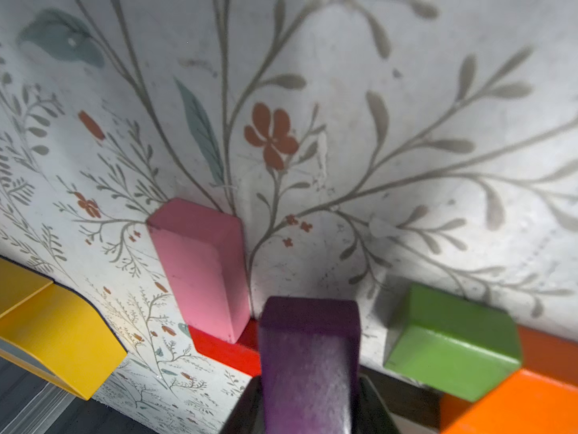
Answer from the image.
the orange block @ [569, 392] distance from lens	0.073 metres
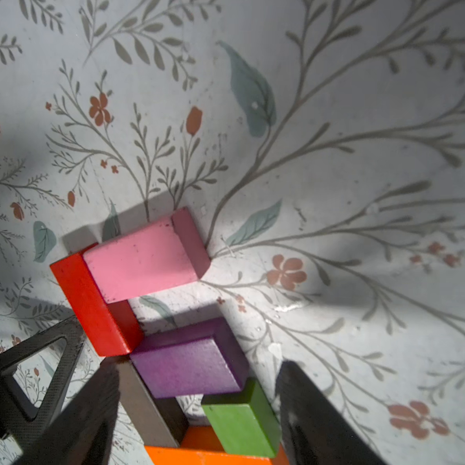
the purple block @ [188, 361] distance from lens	0.133 metres
